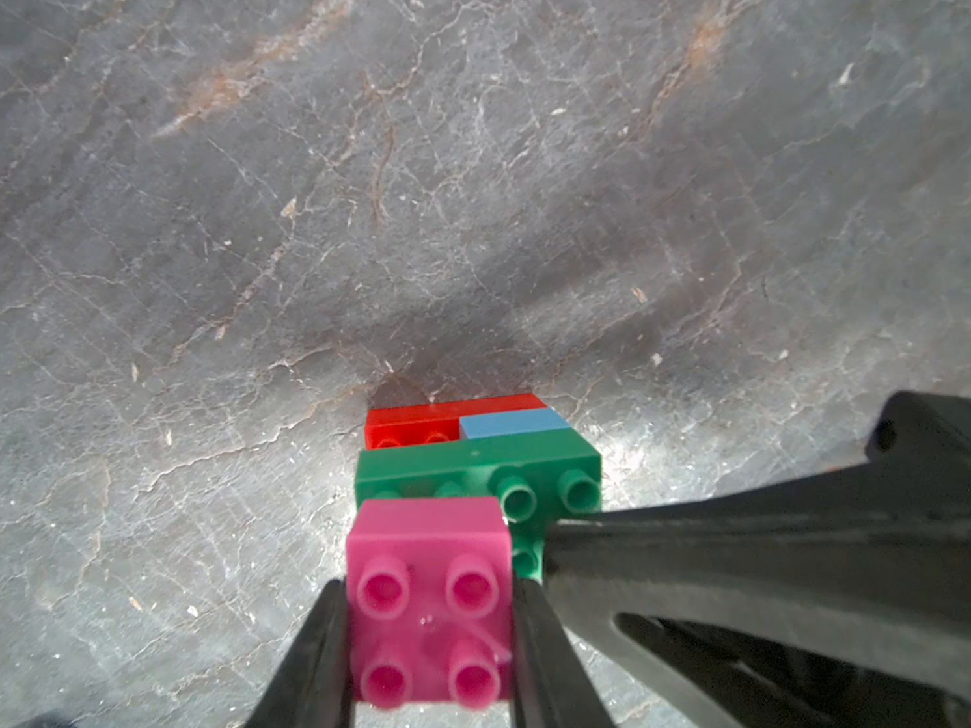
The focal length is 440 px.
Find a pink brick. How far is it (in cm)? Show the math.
Position in the image: (427, 548)
Edge pixels: (350, 605), (510, 602)
Span in the image = sqrt((510 - 350)^2 + (605 - 602)^2) = 160 px
True span: about 3.0 cm
Distance from the camera = focal length * true span / span in the image = 440 * 3.0 / 160 = 8.2 cm
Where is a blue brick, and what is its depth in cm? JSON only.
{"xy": [531, 420], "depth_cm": 13.3}
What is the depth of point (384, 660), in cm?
7.7
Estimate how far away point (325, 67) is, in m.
0.141
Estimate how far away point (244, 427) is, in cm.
15.9
